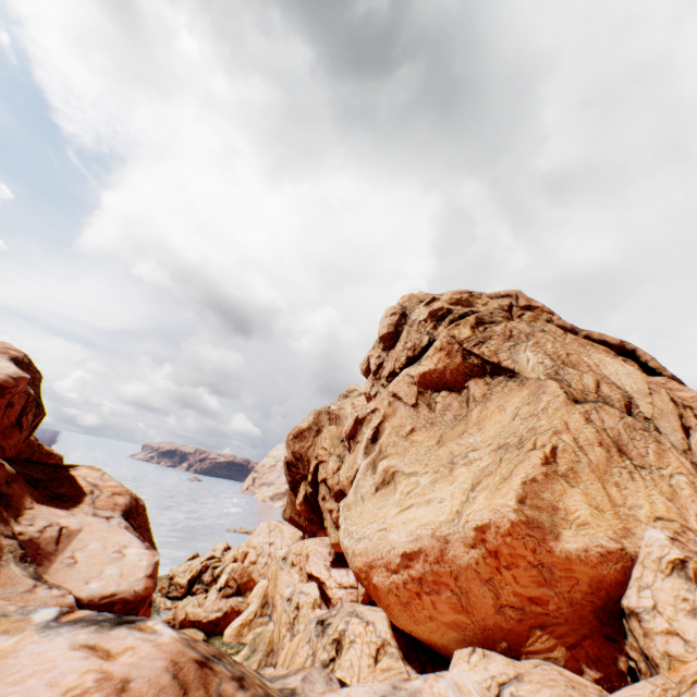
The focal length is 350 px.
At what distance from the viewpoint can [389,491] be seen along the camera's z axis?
17.8m

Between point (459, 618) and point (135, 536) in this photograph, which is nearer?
point (459, 618)

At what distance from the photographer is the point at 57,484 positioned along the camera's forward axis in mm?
22953

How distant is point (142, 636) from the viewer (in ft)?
12.7

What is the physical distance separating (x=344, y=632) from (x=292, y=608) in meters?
15.7

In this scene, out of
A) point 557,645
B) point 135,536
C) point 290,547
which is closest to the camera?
point 557,645

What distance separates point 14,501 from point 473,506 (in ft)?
76.0

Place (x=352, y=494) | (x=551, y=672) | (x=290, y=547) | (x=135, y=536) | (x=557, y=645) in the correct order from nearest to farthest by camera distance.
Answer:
(x=551, y=672), (x=557, y=645), (x=352, y=494), (x=135, y=536), (x=290, y=547)

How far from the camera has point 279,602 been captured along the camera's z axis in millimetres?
32219

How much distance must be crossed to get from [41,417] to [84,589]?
1912 cm

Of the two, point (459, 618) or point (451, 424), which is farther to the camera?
point (451, 424)

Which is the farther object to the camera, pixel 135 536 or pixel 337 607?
pixel 135 536

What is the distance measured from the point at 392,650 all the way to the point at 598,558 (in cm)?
901

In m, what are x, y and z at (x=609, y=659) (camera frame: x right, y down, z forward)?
(9.45, 11.27, 12.63)

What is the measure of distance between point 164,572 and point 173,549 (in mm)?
12710

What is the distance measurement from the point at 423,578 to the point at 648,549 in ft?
27.8

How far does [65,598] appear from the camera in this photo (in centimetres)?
1370

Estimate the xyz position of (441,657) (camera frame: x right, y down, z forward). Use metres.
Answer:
(3.89, 12.89, 14.55)

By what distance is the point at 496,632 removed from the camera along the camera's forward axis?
1346cm

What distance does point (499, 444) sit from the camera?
17672 millimetres

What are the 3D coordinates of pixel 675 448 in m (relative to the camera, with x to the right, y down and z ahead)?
(16.89, 5.14, 17.98)

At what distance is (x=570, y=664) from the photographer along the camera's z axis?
12625 mm

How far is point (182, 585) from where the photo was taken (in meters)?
43.6
